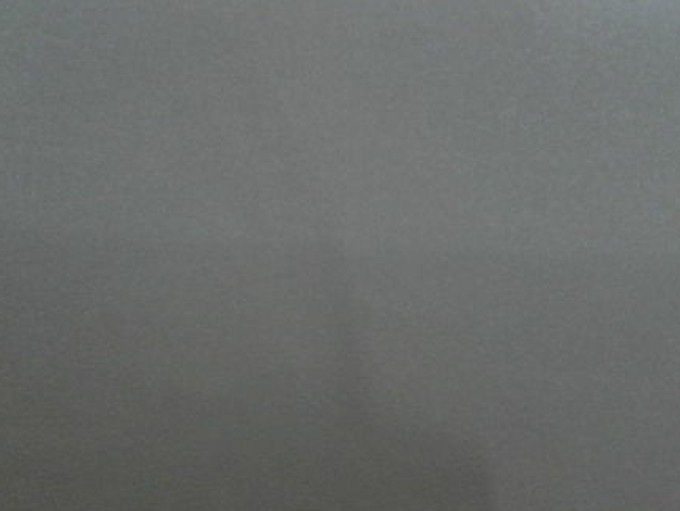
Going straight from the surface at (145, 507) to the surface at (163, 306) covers 4.5 centimeters.
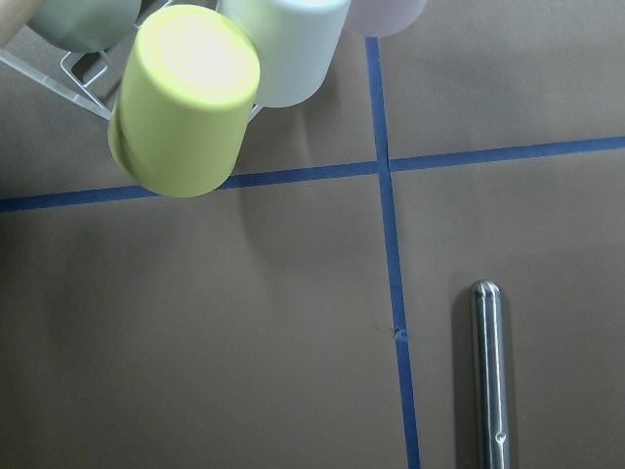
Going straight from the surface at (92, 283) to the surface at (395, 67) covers 29.1 centimeters.
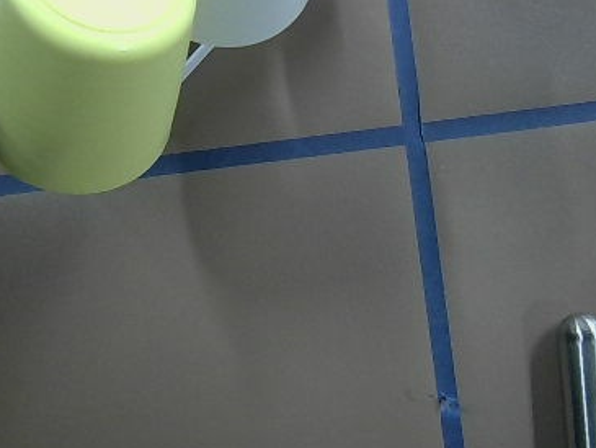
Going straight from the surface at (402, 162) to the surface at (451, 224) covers 3.9 centimeters.
